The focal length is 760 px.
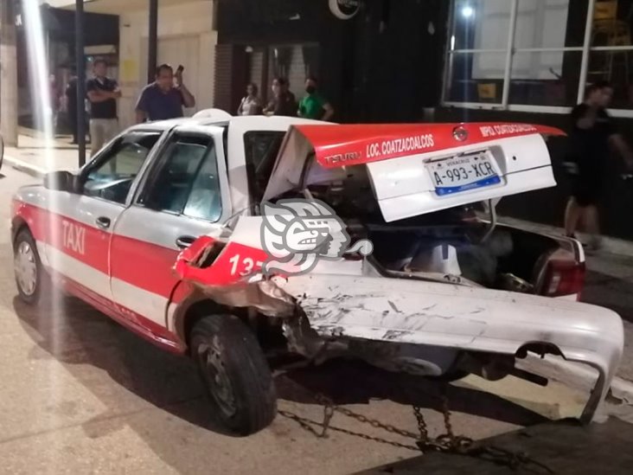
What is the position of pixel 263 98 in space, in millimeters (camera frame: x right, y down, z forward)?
(-1064, -2787, 15188)

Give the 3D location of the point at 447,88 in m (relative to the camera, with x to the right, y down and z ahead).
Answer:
(1.93, -2.19, 11.18)

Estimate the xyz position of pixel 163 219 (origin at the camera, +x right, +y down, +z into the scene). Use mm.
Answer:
(-874, -103, 4320)

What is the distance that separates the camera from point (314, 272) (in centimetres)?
347

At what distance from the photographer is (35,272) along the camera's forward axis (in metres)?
5.73

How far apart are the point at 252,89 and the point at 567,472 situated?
11.2 metres

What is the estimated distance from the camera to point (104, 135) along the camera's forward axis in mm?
11305

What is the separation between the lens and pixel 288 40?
1375 cm

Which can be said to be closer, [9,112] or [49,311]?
[49,311]

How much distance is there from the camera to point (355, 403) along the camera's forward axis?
177 inches

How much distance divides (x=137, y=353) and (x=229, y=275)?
1864mm

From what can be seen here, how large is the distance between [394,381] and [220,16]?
41.0ft

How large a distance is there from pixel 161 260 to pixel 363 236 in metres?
1.18

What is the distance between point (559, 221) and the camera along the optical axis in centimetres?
938

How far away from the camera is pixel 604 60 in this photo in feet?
29.5

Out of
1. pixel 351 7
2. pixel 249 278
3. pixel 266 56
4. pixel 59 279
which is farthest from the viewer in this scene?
pixel 266 56

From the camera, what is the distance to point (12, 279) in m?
6.73

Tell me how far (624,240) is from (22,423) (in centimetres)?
690

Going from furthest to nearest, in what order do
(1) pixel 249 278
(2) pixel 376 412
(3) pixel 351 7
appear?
1. (3) pixel 351 7
2. (2) pixel 376 412
3. (1) pixel 249 278

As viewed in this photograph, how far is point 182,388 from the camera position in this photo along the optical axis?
14.8 ft

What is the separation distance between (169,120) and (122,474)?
241 centimetres

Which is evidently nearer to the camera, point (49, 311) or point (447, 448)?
point (447, 448)
